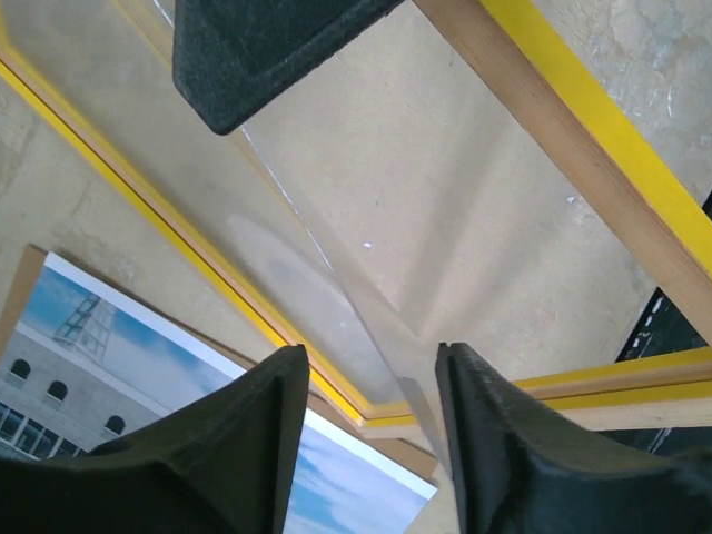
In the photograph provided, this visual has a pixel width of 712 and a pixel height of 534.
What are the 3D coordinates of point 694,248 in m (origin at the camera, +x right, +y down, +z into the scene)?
(0.096, -0.005, 0.126)

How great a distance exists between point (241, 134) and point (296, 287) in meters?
0.130

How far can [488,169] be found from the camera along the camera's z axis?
0.367 meters

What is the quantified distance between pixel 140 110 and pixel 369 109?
182 mm

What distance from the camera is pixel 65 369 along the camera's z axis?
0.452m

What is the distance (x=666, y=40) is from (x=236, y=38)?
37.5 cm

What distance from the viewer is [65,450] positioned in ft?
1.546

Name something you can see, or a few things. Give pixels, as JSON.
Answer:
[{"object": "clear sheet", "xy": [313, 268]}]

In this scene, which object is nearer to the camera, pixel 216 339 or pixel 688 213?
pixel 688 213

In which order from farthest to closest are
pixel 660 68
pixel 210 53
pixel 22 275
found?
pixel 22 275
pixel 660 68
pixel 210 53

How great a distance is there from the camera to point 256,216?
0.400m

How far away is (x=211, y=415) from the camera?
0.089 meters

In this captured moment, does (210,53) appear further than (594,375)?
No

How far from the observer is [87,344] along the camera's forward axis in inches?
17.46

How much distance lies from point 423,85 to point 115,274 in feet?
0.988

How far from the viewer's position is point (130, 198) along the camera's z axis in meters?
0.411

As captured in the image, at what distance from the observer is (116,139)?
40.2 cm

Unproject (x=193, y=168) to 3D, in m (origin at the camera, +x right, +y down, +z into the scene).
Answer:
(-0.130, -0.079, 0.399)
